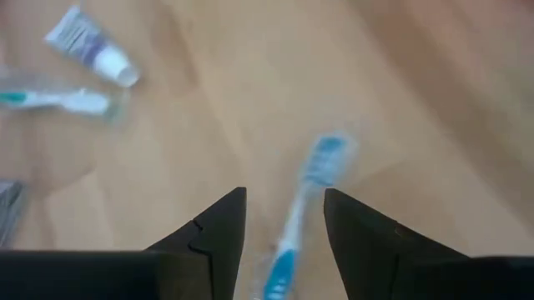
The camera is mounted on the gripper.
Answer up or down. In the frame, which way is the blue-bristled toothbrush near <332, 150> from the small white tube near <78, 38>? Format: JSON
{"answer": "down"}

Keeping the blue-bristled toothbrush near <332, 150> where it is, which way must the small white tube near <78, 38> be moved to reach it, right or left? Format: JSON
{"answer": "right"}

